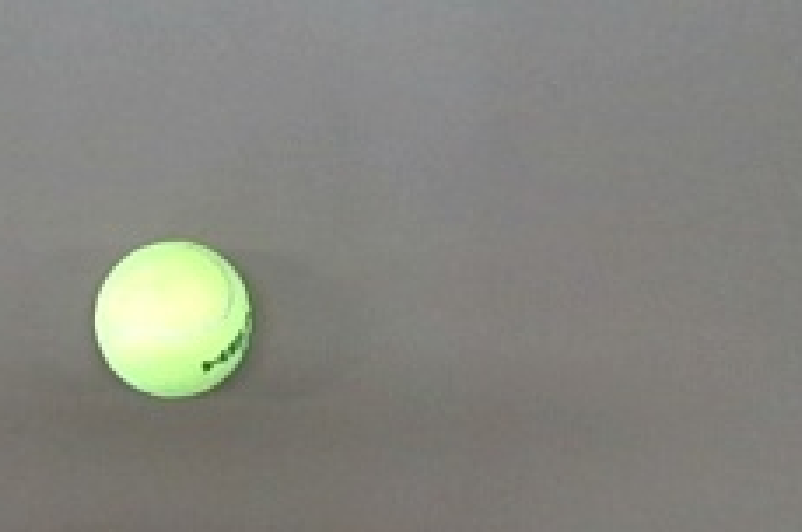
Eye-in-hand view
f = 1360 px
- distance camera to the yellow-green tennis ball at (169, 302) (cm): 55
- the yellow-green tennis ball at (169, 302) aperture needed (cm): 6
